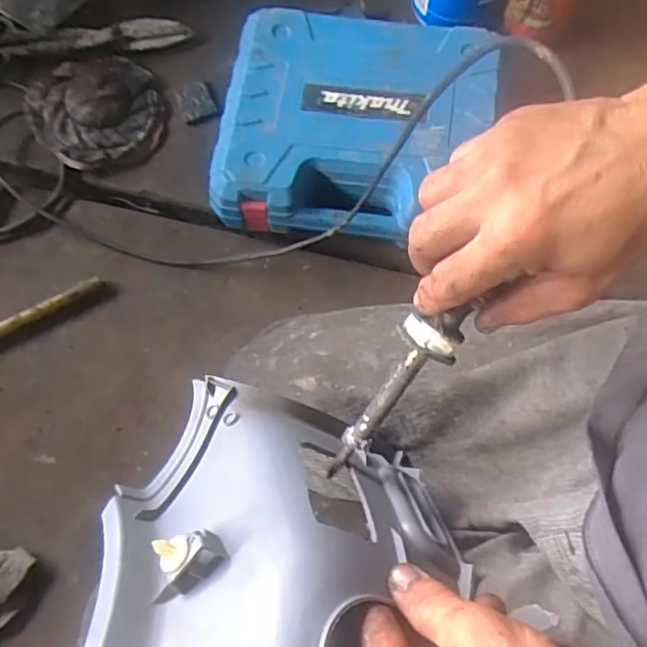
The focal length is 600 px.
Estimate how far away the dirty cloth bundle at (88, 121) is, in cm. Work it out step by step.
Edges: (24, 112), (170, 112)
Real span ~ 17.2 cm
Span in pixels = 170 - 24 = 146 px
Distance from the camera = focal length * real span / span in pixels = 600 * 17.2 / 146 = 70.7 cm
